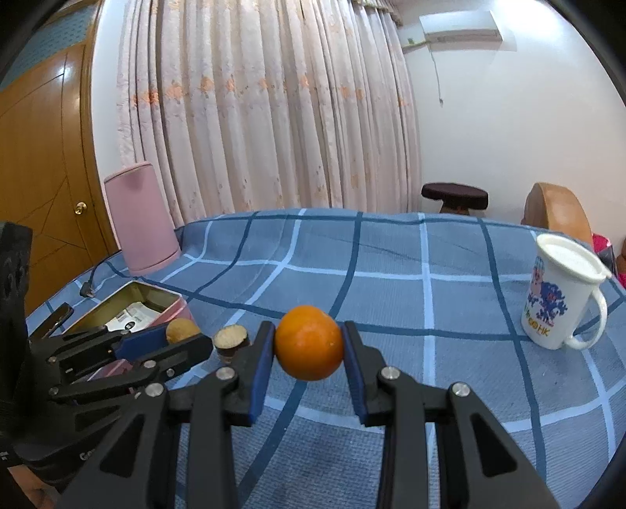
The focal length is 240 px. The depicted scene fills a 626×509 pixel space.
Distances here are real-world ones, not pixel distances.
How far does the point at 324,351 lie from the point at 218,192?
1154 mm

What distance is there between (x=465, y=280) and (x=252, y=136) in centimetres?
124.6

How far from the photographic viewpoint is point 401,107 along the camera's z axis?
173.8 cm

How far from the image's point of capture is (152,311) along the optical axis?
0.969ft

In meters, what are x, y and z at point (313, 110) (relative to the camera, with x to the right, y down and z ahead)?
(0.047, -0.951, 1.222)

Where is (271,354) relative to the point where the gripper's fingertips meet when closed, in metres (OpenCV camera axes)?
(-0.017, 0.003, -0.025)

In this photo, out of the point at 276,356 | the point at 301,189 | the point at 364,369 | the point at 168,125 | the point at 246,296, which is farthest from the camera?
the point at 301,189

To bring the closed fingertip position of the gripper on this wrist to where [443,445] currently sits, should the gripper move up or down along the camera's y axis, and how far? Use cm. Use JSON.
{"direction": "down", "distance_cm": 2.1}

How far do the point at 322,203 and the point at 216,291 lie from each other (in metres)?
1.23

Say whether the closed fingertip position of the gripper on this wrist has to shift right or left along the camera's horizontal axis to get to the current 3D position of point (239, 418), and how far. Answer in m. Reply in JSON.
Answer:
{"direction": "left", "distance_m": 0.022}

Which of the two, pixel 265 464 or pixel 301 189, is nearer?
pixel 265 464

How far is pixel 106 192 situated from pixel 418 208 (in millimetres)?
2596

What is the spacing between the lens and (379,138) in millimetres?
1759

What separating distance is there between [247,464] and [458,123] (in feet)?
8.68

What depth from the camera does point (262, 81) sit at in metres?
1.00

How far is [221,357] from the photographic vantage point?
198 millimetres

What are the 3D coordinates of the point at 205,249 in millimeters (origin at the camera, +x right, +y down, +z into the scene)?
(-210, -39, 470)

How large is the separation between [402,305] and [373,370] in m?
0.19

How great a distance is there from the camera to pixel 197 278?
378 millimetres

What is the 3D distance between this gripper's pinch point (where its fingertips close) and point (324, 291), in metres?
0.17

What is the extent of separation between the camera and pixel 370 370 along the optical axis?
0.262 feet

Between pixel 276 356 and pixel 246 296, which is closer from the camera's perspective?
pixel 276 356

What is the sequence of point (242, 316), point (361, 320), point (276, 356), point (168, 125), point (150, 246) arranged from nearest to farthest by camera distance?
1. point (276, 356)
2. point (361, 320)
3. point (242, 316)
4. point (150, 246)
5. point (168, 125)

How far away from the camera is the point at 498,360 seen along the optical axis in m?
0.15

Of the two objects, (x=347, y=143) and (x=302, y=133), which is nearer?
(x=302, y=133)

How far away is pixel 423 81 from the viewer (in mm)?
1640

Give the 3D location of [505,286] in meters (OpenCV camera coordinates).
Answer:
(0.261, 0.024, 0.233)
